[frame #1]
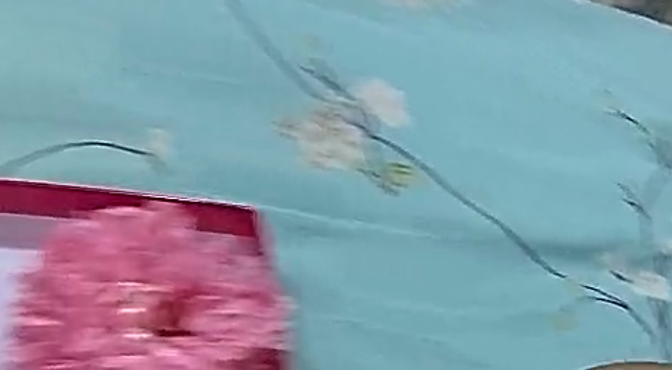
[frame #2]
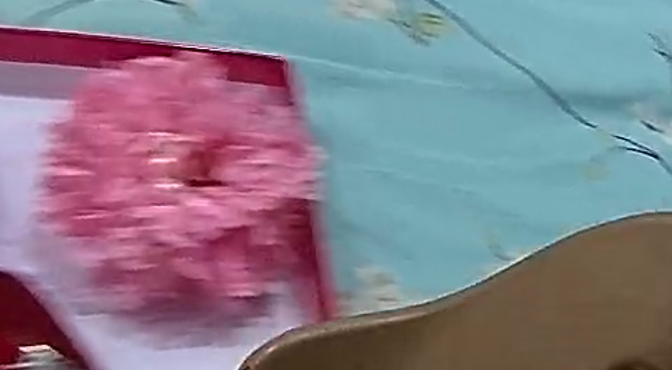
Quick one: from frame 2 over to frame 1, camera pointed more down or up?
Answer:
Up.
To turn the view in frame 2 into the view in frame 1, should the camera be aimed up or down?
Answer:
Up.
